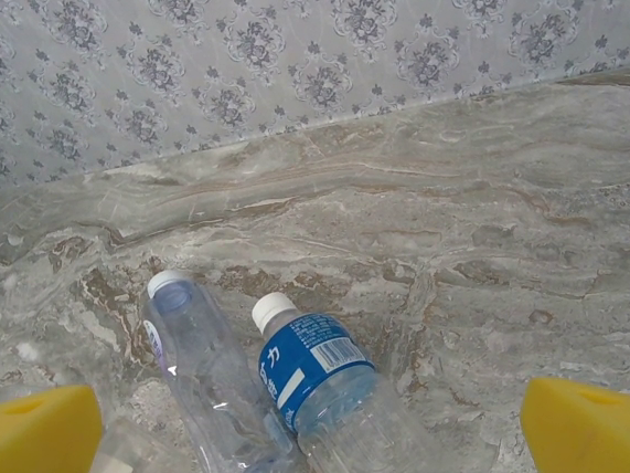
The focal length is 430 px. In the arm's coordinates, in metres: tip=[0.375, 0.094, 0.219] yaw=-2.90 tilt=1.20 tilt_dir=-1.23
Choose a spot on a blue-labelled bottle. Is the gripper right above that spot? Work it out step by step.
Blue-labelled bottle: at (322, 371)
Spot straight below the gripper: below the picture
Offset right in the picture ≈ -0.029 m
Offset up in the picture ≈ 0.072 m
Picture right, in the arm's axes = (cos(yaw), sin(yaw)) = (cos(-2.90), sin(-2.90)) = (-0.971, -0.239)
Picture up, in the arm's axes = (-sin(yaw), cos(yaw)) = (0.239, -0.971)
Move = offset right × picture right + offset up × picture up = -0.029 × (-0.971, -0.239) + 0.072 × (0.239, -0.971) = (0.045, -0.063) m
New position = tip + move = (0.375, 0.094) + (0.045, -0.063) = (0.420, 0.031) m
Distance to move = √(0.045² + (-0.063)²) = 0.077 m
Lined up (within 0.02 m)? 0.077 ≥ 0.02, so no
